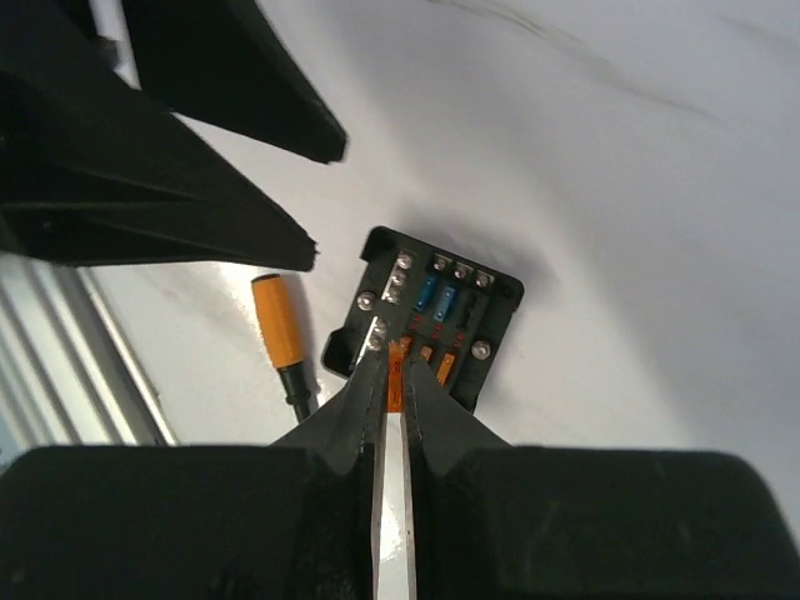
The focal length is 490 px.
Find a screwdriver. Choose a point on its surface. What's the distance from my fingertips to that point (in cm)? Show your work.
Where the fingertips would meet: pixel (384, 362), depth ≈ 14.9 cm
Screwdriver: pixel (270, 294), depth ≈ 29.5 cm
Forward = object depth - fingertip depth = 29.5 - 14.9 = 14.6 cm
Right of the fingertips ≈ -7.4 cm
Down from the fingertips ≈ -2.3 cm
Straight-line distance = √(forward² + right² + down²) = √(14.6² + (-7.4)² + (-2.3)²) = 16.5 cm
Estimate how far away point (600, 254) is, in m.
0.274
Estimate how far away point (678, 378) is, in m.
0.268
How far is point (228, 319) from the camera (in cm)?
32.7
